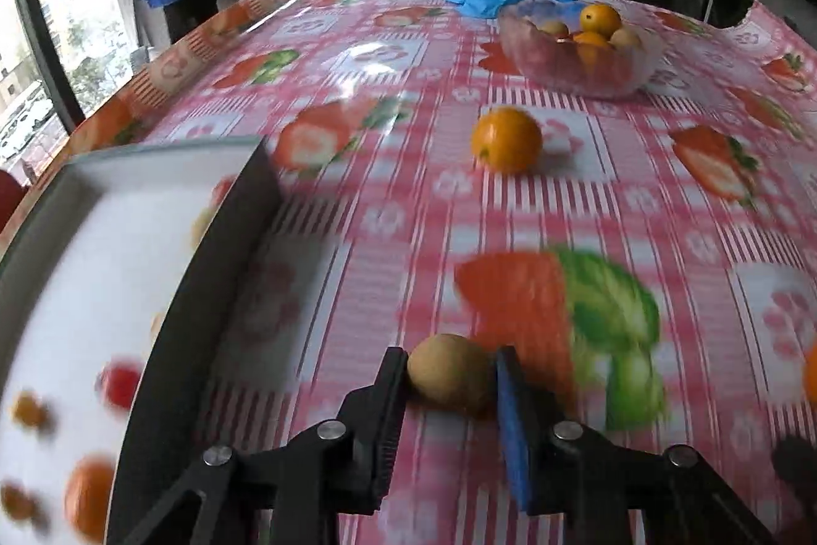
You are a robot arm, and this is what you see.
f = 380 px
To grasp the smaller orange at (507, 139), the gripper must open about 0.03 metres.
